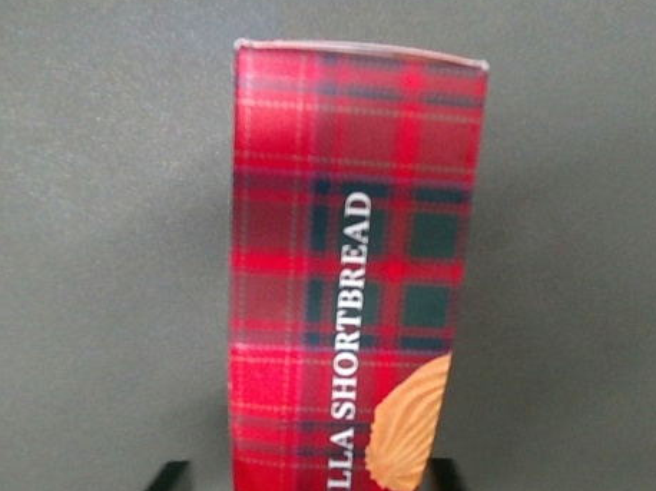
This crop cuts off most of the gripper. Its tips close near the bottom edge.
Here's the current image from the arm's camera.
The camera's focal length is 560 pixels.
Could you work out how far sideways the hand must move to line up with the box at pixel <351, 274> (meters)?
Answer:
Right 0.013 meters
